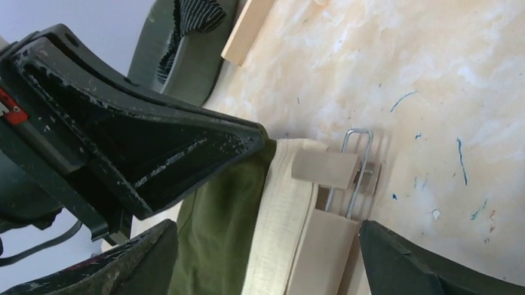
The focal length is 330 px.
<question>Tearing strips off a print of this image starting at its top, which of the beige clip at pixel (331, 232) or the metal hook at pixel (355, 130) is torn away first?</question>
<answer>the metal hook</answer>
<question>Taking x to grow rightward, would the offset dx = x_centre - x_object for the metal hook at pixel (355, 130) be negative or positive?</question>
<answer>negative</answer>
